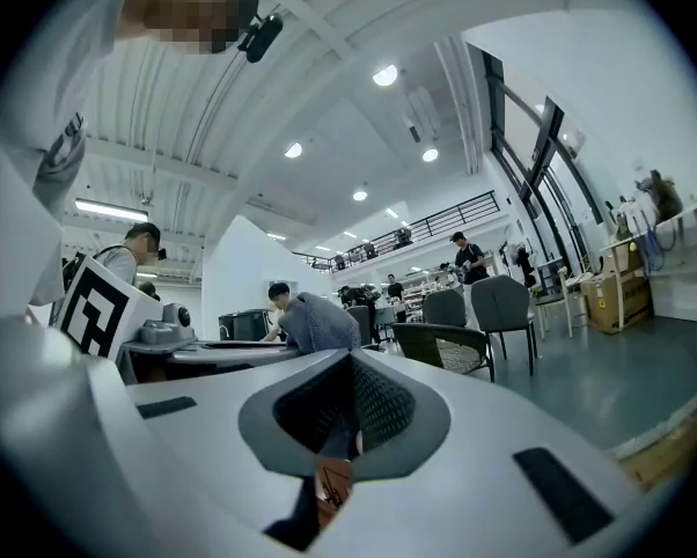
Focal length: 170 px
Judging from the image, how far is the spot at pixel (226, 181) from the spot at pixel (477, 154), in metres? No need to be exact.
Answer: About 6.23m.
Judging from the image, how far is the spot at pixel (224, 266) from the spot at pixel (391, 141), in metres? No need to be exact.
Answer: About 4.98m.
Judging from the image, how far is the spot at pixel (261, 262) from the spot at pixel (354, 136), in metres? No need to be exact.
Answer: About 3.87m.
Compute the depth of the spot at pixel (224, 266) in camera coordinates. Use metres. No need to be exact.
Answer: About 3.02m.
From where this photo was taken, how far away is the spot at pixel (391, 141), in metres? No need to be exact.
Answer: About 3.74m.
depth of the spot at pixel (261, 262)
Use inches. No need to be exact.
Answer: About 155in.
